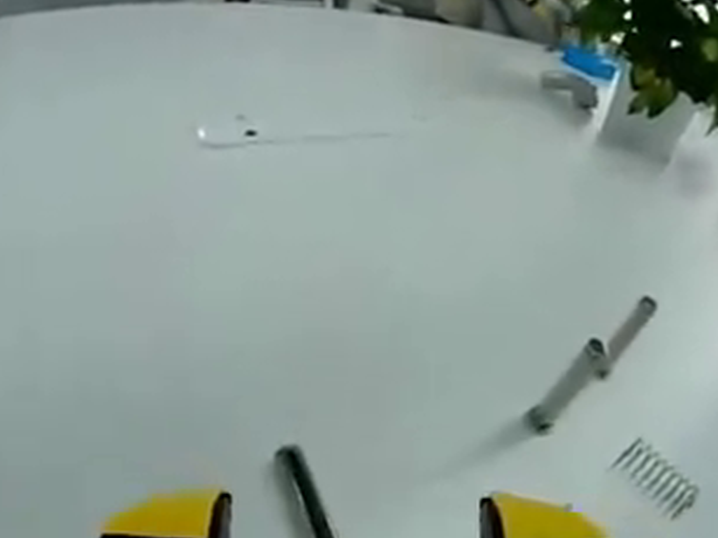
(1) Camera distance of the spot at pixel [333, 242]? (in cm)
Solution: Approx. 31.6 cm.
(2) How far into the scene is the spot at pixel [693, 139], counting from the camera? (in cm)
Solution: Approx. 101.3 cm.
(3) Where along the depth axis is the spot at pixel [641, 139], counting from the camera? (in cm)
Solution: Approx. 68.9 cm.
